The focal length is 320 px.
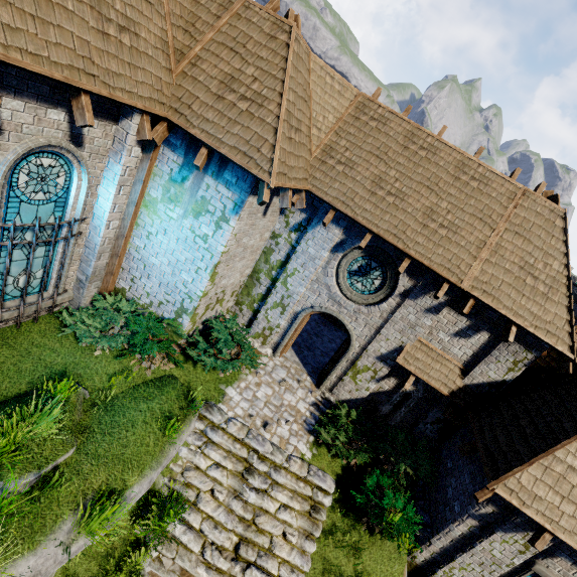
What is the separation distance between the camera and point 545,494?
281 inches

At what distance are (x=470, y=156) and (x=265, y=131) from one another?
6.67 m

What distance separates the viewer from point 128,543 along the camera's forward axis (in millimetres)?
7218

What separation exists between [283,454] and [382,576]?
413 centimetres

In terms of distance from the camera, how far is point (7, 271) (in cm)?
679

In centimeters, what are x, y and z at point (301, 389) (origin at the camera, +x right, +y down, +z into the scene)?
(48, 363, 1150)

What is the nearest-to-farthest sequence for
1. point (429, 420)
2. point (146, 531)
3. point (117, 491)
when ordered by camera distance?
point (117, 491) → point (146, 531) → point (429, 420)

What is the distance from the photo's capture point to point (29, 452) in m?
5.82

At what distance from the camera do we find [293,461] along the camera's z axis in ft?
30.2

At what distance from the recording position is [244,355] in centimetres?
1026

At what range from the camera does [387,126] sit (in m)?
10.3

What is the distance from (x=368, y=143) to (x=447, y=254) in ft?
13.9

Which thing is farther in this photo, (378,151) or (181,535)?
(378,151)

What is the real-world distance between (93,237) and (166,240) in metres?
1.75

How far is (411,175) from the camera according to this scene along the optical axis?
992 cm

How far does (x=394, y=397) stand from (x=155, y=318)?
8.20m

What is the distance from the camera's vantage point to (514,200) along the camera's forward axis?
9.64 meters

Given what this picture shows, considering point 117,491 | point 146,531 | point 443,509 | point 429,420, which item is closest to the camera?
point 117,491

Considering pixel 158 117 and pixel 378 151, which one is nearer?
pixel 158 117

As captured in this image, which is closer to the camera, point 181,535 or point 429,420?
point 181,535

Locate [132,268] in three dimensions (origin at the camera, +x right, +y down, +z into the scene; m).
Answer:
(-4.67, -0.60, 9.73)

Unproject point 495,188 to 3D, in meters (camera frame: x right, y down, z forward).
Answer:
(6.30, -3.02, 9.78)

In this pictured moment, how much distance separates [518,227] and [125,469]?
1196 centimetres
